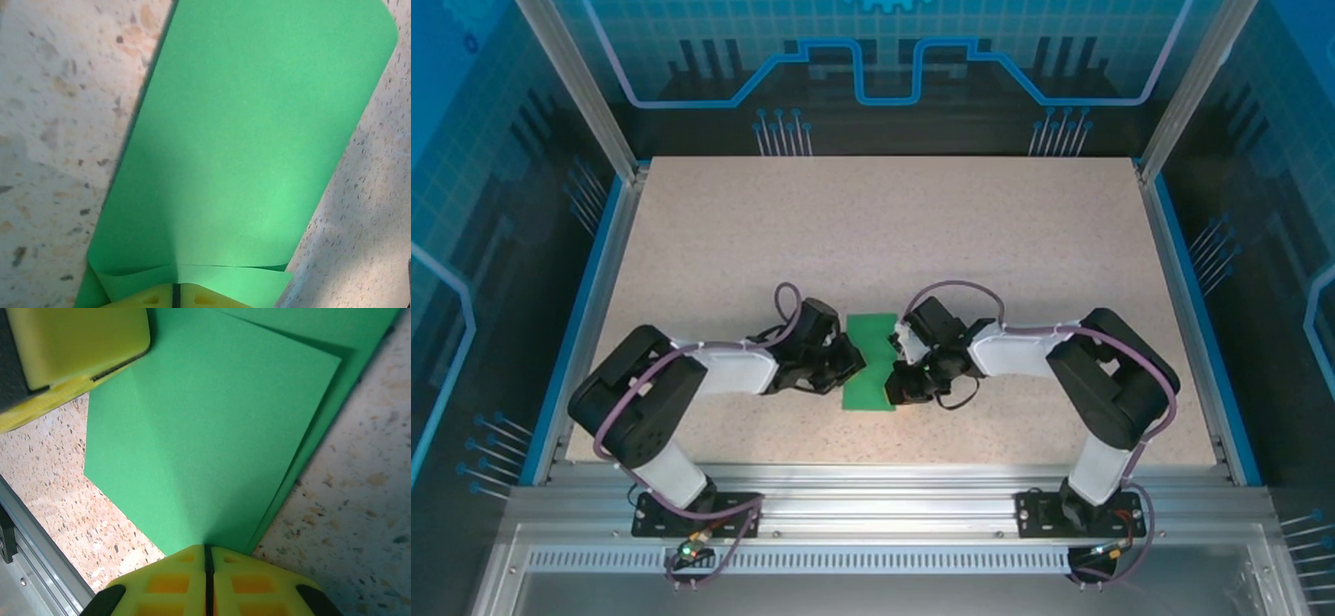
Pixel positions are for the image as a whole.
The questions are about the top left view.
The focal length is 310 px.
Horizontally, the paper at (250, 137) is offset from the gripper to the right.
Projected onto the approach axis, the distance from the fingertips to the paper at (250, 137) comes to 2.1 centimetres.
Judging by the wrist camera, the tool tip reaches alignment with the paper at (250, 137) by moving up.
